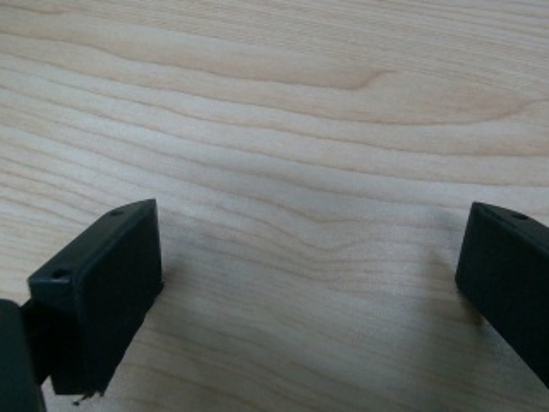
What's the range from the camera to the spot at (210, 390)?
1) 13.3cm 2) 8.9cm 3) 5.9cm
2

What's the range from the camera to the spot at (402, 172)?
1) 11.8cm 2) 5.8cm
1

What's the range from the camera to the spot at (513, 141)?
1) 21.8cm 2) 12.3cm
2

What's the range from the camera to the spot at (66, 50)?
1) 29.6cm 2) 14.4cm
2

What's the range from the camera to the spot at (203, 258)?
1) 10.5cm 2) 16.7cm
1

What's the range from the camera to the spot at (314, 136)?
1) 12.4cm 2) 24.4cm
1

